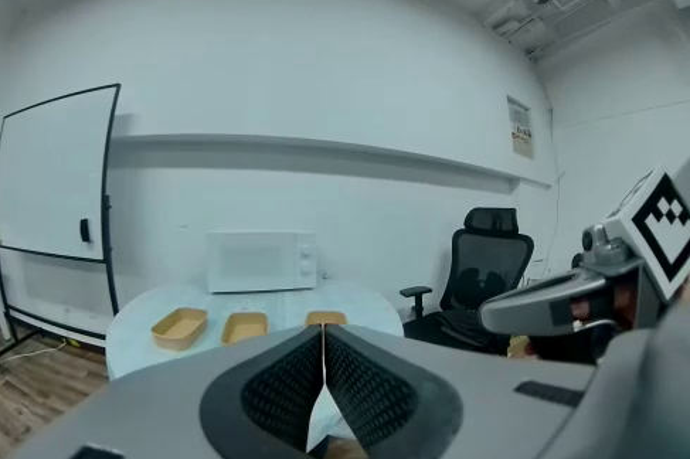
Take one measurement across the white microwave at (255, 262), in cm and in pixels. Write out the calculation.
True size ~ 44.5 cm
Endpoints: (207, 262), (316, 262)
Size in pixels = 316 - 207 = 109 px
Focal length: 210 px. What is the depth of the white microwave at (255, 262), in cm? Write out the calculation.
Depth = focal length * true size / size in pixels = 210 * 44.5 / 109 = 85.7 cm
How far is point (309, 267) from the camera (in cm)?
89.3
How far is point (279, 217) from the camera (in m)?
1.230
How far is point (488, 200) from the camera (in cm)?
156.9
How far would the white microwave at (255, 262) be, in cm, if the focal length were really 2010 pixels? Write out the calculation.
Depth = focal length * true size / size in pixels = 2010 * 44.5 / 109 = 820.6 cm
